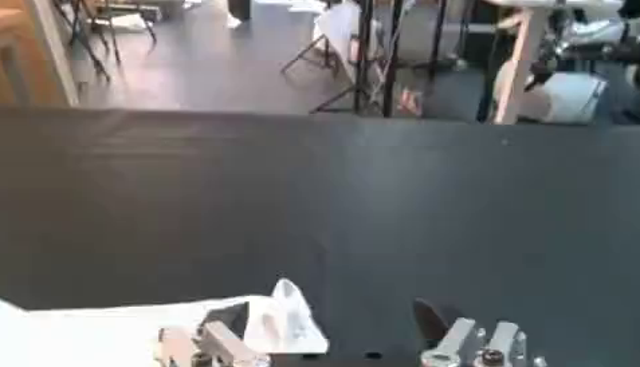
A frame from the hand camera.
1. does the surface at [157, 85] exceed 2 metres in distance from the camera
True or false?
True
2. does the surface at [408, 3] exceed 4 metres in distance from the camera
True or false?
False
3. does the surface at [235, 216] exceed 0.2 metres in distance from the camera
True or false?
True
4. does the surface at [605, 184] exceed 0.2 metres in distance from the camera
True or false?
True
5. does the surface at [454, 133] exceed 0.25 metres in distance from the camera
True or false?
True
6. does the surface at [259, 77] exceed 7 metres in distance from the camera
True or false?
False
